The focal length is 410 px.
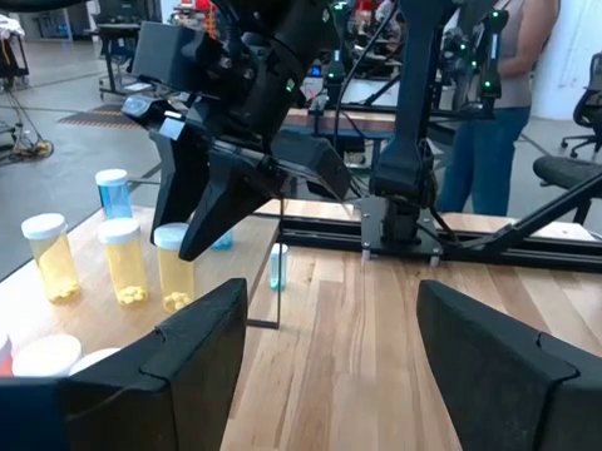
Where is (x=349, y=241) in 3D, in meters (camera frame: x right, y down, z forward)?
(0.078, 0.025, 0.656)

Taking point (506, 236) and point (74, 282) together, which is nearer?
point (74, 282)

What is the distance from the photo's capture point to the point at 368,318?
20.19 inches

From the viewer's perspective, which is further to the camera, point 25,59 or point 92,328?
point 25,59

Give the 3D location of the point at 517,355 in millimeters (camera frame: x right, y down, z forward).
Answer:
(36, 22, 67)

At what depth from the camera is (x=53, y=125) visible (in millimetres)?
4229

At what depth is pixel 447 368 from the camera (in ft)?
0.296

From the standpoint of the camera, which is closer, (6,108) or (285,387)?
(285,387)

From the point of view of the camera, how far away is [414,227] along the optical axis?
0.635 m

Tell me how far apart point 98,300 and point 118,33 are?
5523 millimetres

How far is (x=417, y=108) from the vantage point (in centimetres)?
55.1

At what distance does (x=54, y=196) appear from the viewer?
2723 mm

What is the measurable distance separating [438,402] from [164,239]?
31.2 centimetres

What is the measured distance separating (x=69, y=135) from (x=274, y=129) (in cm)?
438.4

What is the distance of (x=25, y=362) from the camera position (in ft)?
0.555

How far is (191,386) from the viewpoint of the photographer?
0.063 m

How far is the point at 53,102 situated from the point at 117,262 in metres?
5.570

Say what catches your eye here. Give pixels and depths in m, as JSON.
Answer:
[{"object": "yellow bottle", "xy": [172, 271], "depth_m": 0.283}]
